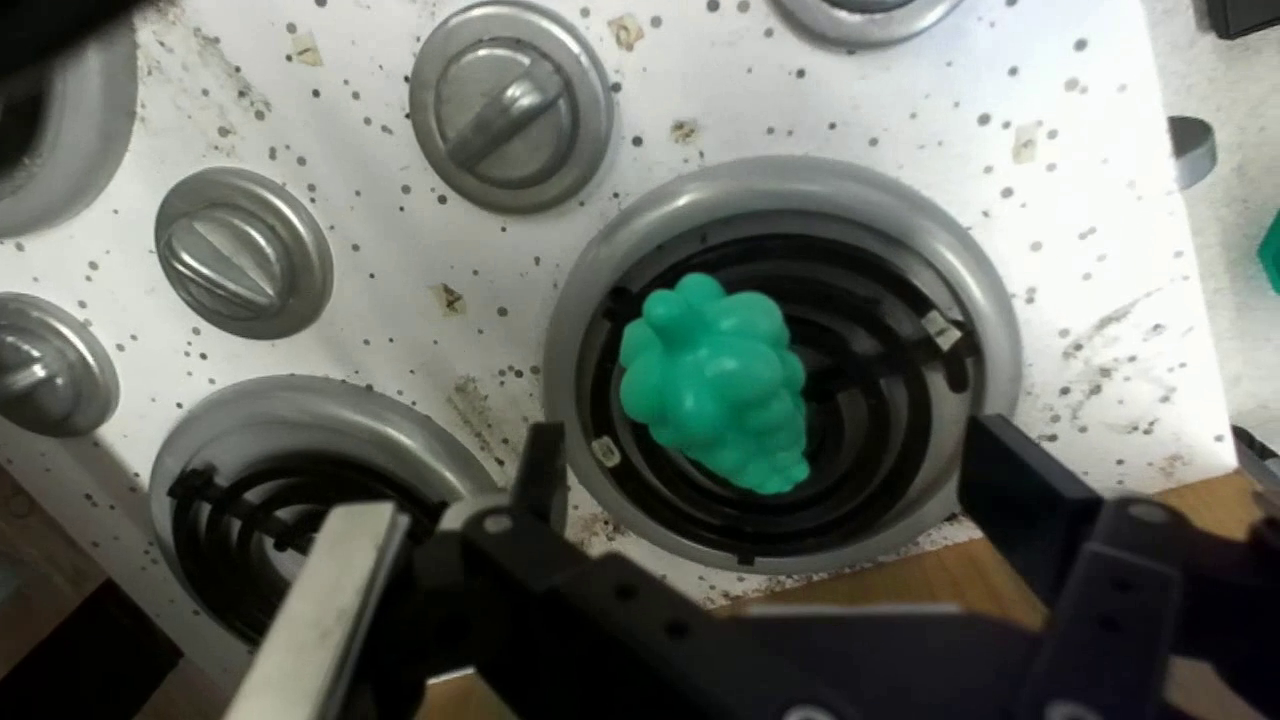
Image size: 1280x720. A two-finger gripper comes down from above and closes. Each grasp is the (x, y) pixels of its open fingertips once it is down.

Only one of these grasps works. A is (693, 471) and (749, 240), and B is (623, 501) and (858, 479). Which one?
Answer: A

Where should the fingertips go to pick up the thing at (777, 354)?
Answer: [[594, 383], [850, 372]]

